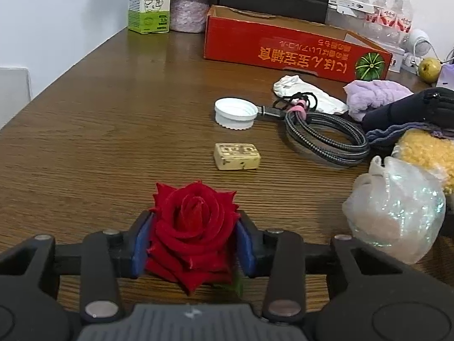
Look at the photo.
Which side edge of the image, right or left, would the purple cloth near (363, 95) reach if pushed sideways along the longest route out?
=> Left.
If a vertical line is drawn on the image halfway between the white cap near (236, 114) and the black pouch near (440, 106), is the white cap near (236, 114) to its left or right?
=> Left.
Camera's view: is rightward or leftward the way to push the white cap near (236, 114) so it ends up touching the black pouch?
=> Rightward.
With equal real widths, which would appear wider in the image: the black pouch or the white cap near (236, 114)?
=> The black pouch.
